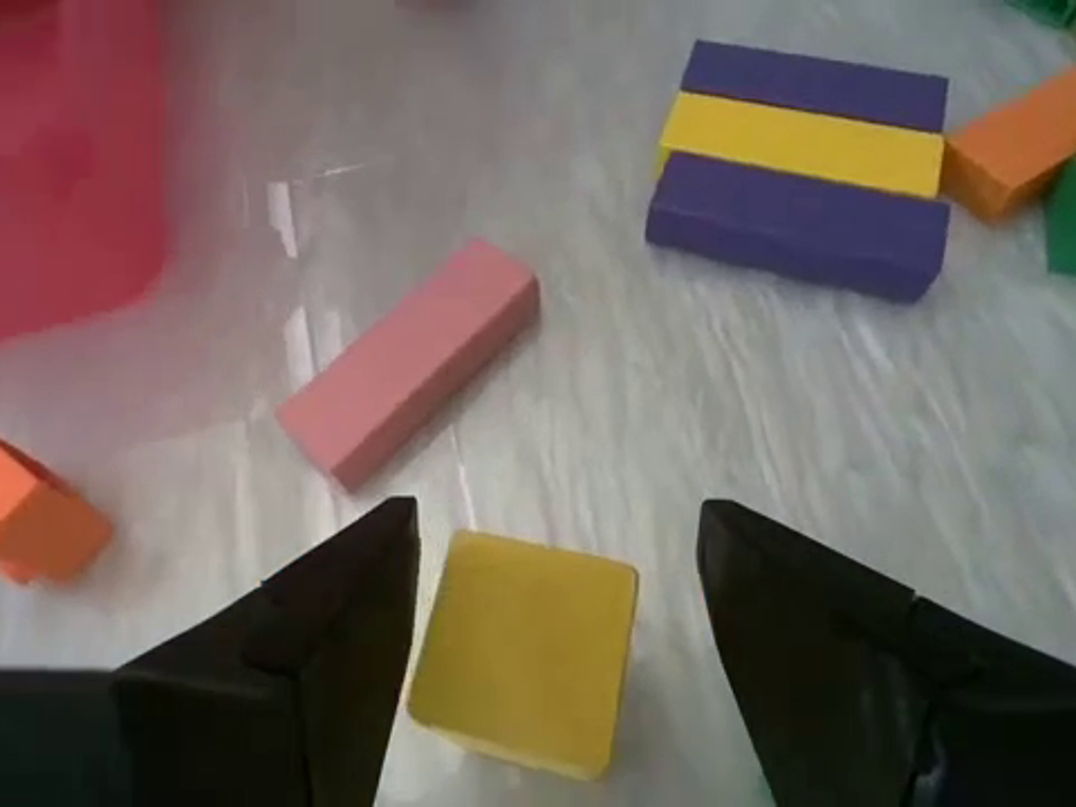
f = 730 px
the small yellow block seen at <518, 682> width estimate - 2.8 cm
